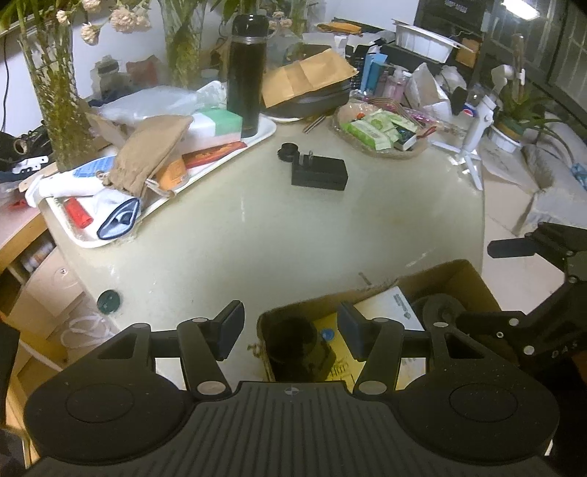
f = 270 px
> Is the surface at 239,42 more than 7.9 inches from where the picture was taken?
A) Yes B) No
A
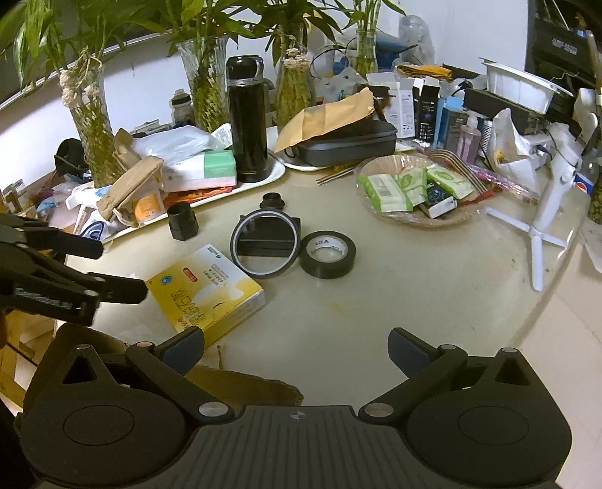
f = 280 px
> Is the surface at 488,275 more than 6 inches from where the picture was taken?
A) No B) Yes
B
